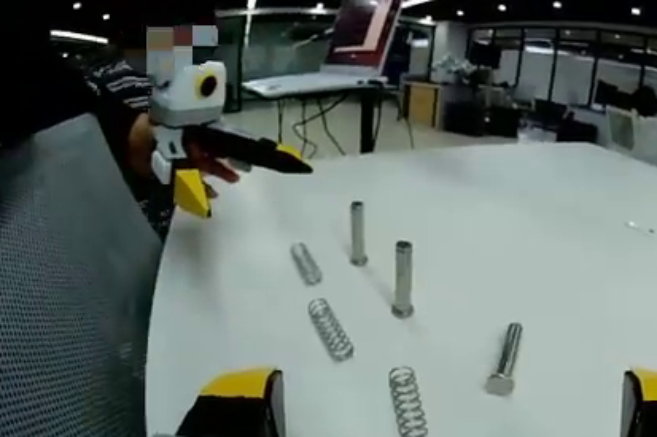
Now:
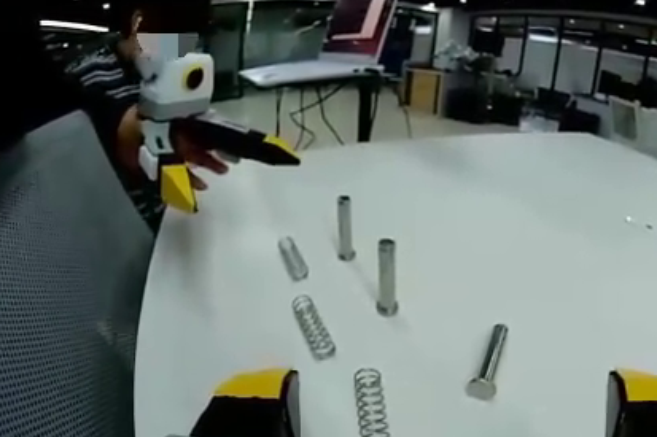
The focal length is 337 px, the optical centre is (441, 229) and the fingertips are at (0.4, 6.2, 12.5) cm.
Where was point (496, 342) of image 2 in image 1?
[512, 340]
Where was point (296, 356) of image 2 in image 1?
[313, 358]
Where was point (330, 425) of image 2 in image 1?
[351, 424]
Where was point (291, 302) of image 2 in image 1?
[307, 306]
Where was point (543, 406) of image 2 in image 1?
[558, 401]
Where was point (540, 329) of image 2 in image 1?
[551, 328]
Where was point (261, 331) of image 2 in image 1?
[276, 334]
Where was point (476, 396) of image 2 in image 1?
[494, 392]
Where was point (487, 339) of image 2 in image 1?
[503, 337]
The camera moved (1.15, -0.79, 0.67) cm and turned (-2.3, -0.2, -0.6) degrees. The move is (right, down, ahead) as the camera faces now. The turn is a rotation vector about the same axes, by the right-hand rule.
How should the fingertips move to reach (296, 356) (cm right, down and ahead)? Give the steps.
Same point in image 1: (313, 358)
Lens distortion: too large to triangulate
Depth ≈ 19.4 cm
Right of the camera ≈ -9.4 cm
Down from the camera ≈ 8.3 cm
Offset = (right, down, depth) - fingertips = (-9.4, 8.3, 19.4) - (0.4, 6.2, 12.5) = (-9.8, 2.1, 6.9) cm
Is that point where the fingertips would close? no
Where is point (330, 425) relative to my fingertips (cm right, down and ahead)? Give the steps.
Same point in image 1: (351, 424)
Lens distortion: too large to triangulate
Depth ≈ 15.5 cm
Right of the camera ≈ -6.1 cm
Down from the camera ≈ 10.7 cm
Offset = (right, down, depth) - fingertips = (-6.1, 10.7, 15.5) - (0.4, 6.2, 12.5) = (-6.5, 4.5, 3.0) cm
Is that point where the fingertips would close? no
